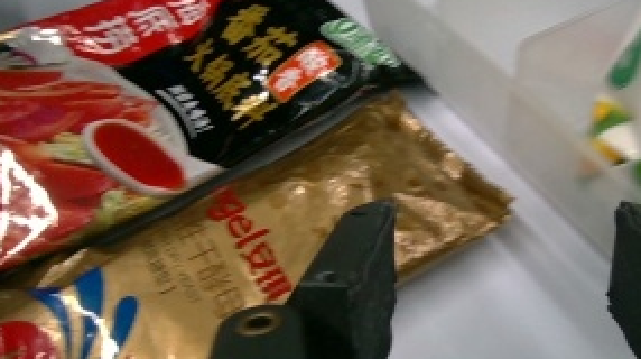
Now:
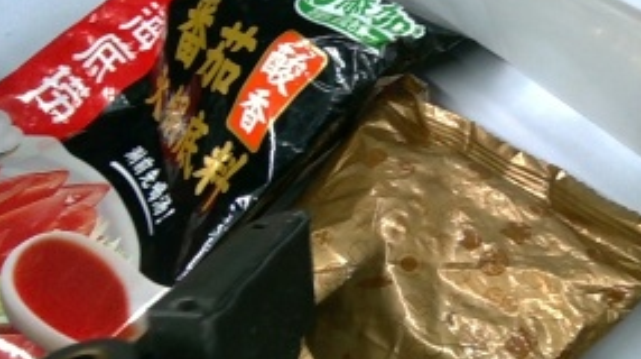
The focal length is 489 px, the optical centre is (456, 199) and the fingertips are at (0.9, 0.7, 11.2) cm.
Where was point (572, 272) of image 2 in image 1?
[463, 210]
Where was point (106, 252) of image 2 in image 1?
[161, 140]
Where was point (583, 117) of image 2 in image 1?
[475, 135]
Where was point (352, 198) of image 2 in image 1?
[352, 145]
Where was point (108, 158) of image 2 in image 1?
[154, 86]
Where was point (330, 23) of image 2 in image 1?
[343, 44]
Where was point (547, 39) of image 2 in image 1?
[464, 85]
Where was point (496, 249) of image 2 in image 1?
[427, 190]
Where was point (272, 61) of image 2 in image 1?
[305, 55]
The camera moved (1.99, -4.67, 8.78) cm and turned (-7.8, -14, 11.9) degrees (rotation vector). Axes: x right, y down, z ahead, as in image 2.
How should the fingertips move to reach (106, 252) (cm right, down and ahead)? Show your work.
Same point in image 1: (161, 140)
Lens distortion: small
Corrected for the turn = (161, 140) rotated by (7.8, 14, -11.9) degrees = (290, 127)
Parallax in x = 290 - 106 = 184 px
Pixels from centre = 290 - 456 = -166 px
Depth = (focal length * move right - pixels from centre * move ahead) / parallax = (489 * 1.99 - (-166) * 8.78) / 184 = (973.11 - (-1457.48)) / 184 = 2430.59 / 184 = 13.2 cm
Right of the camera: about -9.6 cm
Down from the camera: about 1.4 cm
From the fingertips = (right, down, depth) - fingertips = (-9.6, 1.4, 13.2) - (0.9, 0.7, 11.2) = (-10.5, 0.7, 2.0) cm
Between the fingers? no
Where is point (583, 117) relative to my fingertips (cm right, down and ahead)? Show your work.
Same point in image 1: (475, 135)
Lens distortion: small
Corrected for the turn = (475, 135) rotated by (7.8, 14, -11.9) degrees = (578, 46)
Parallax in y = 46 - 117 = -71 px
Pixels from centre = 46 - 199 = -153 px
Depth = (focal length * move down - pixels from centre * move ahead) / parallax = (489 * (-4.67) - (-153) * 8.78) / (-71) = (-2283.63 - (-1343.34)) / (-71) = -940.29 / (-71) = 13.2 cm
Right of the camera = (x - centre x) * depth / focal length = (583 - 456) * 13.2 / 489 = 3.4 cm
Down from the camera = (y - centre y) * depth / focal length = (117 - 199) * 13.2 / 489 = -2.2 cm
From the fingertips = (right, down, depth) - fingertips = (3.4, -2.2, 13.2) - (0.9, 0.7, 11.2) = (2.5, -2.9, 2.0) cm
Between the fingers? no
